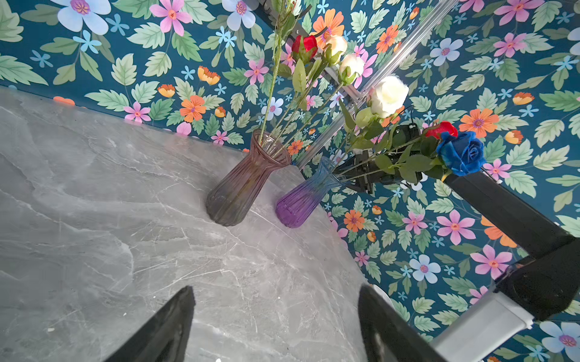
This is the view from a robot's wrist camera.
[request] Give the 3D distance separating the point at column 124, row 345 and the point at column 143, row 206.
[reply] ~39.8 centimetres
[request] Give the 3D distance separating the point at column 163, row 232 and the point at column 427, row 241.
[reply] ~82.4 centimetres
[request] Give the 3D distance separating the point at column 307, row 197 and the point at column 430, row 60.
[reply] ~70.3 centimetres
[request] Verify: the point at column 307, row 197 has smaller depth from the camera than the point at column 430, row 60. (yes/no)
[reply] yes
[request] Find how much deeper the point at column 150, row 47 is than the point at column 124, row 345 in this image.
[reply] ~38.0 centimetres
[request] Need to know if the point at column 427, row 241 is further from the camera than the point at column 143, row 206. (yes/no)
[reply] yes
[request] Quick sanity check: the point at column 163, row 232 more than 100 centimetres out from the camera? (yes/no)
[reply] no
